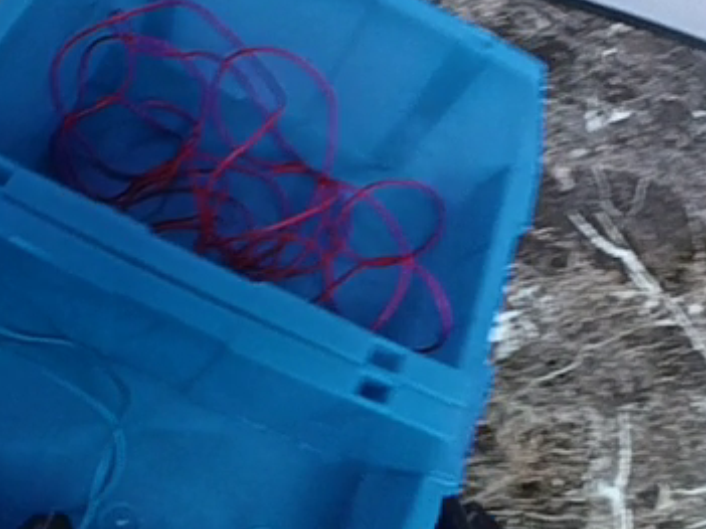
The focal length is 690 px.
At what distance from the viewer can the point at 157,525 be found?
27.6cm

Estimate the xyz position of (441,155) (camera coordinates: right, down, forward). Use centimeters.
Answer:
(4.5, -5.3, 34.0)

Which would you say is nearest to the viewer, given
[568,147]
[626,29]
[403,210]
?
[403,210]

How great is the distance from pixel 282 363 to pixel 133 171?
16.1 centimetres

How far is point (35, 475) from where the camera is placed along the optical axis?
0.863 feet

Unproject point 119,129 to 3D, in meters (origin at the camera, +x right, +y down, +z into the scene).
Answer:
(-0.115, -0.066, 0.323)

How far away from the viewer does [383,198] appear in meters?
0.36

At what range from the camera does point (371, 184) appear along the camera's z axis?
360 mm

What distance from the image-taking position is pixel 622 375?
38.7 cm

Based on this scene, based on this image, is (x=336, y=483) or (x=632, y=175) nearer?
(x=336, y=483)

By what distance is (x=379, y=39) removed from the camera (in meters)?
0.28

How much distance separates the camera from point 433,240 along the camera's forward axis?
1.193 feet

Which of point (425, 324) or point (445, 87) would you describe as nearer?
point (445, 87)

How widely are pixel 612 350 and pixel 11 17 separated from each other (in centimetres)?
35.4

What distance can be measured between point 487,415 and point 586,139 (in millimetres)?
197

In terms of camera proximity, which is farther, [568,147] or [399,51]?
[568,147]

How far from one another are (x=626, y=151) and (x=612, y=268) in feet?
0.30

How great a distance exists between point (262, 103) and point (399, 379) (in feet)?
0.58

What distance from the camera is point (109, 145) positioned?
319 mm

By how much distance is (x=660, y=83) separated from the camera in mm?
485

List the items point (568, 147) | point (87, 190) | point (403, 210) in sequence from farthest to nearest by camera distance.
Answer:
1. point (568, 147)
2. point (403, 210)
3. point (87, 190)

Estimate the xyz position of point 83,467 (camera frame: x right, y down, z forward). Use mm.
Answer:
(-112, 90, 272)

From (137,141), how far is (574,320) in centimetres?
25.9
